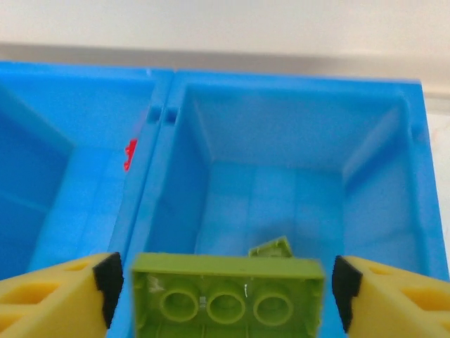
**In the wrist cam view, is the lime green brick at (x=226, y=299) up or down from where the gripper points, and by how much?**
Target offset 0.012 meters down.

**Estimate the distance from the camera to the lime green brick at (x=226, y=299).**
It's roughly 0.097 meters from the lens.

